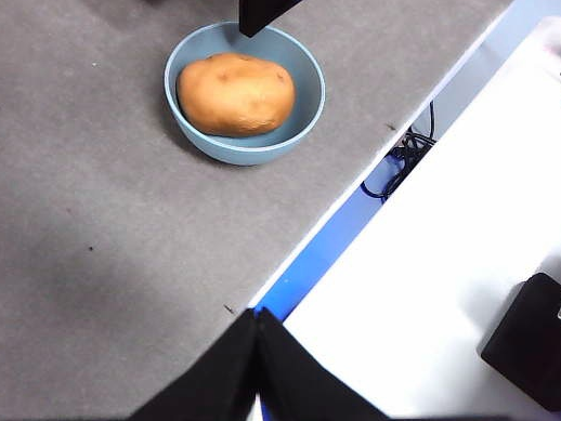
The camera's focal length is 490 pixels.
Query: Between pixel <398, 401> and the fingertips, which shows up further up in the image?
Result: The fingertips are further up in the image.
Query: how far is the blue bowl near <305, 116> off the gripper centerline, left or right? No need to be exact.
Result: Roughly 4cm to the right.
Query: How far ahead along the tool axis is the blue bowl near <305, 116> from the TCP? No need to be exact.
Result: About 28cm.
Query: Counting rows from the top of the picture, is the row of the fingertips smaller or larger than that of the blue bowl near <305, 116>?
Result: The row number is larger for the fingertips.
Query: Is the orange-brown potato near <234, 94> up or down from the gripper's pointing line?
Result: It's up.
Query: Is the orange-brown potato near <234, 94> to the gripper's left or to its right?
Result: Confirmed: left.
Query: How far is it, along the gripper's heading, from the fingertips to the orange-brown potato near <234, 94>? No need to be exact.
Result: Roughly 28cm ahead of the tips.
